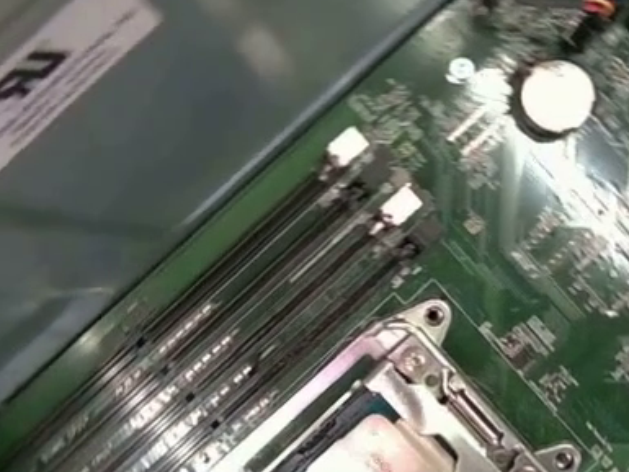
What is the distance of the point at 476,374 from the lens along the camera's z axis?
0.598 ft

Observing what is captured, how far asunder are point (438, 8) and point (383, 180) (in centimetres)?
5.6

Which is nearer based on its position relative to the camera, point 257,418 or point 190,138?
point 190,138

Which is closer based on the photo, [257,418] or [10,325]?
[10,325]

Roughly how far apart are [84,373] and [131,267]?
0.120 ft

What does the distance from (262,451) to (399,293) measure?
0.059m

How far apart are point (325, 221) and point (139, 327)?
0.061 m

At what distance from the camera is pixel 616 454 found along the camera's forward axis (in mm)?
179

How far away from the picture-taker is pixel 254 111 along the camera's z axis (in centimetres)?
14.7

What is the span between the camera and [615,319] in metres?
0.180

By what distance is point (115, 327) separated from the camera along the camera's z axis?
0.187m

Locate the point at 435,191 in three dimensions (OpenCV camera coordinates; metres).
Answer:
(0.035, -0.013, 0.185)

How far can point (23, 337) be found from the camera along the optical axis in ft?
0.552

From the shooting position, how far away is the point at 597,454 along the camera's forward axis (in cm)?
17.9

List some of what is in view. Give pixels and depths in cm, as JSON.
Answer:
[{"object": "case wall", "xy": [169, 115], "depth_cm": 11.2}, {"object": "open metal-framed socket", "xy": [494, 433], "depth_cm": 17.5}]

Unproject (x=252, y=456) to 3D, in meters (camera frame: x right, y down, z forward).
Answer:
(-0.018, 0.063, 0.182)

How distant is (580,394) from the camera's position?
0.180 metres

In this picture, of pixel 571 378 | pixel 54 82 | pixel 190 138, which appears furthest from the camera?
pixel 571 378
